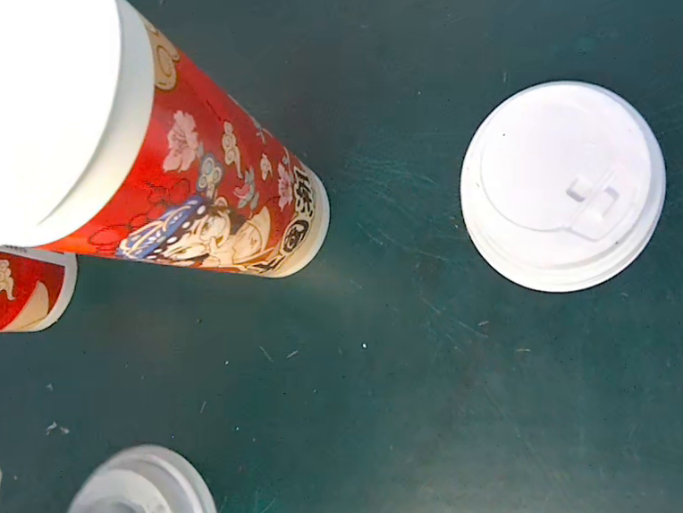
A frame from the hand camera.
Q1. distance the surface at [135, 383] and the surface at [297, 80]
A1. It's about 185 mm.

Q2. the surface at [491, 280] further from lens than the surface at [297, 80]
True or false?
A2. false

Q3. Which would the camera see as farther away: the surface at [132, 20] or the surface at [577, 37]?
A3. The surface at [577, 37], it's more distant.

Q4. Less than 200 mm between the lens and the surface at [135, 383]? True or false?
A4. false

Q5. Report the depth value at the surface at [595, 277].
A5. Roughly 260 mm.

Q6. Report the depth value at the surface at [541, 100].
A6. Depth: 273 mm.

Q7. Give an estimate of the distance between the surface at [132, 20] and the surface at [577, 37].
A7. It comes to 214 mm.

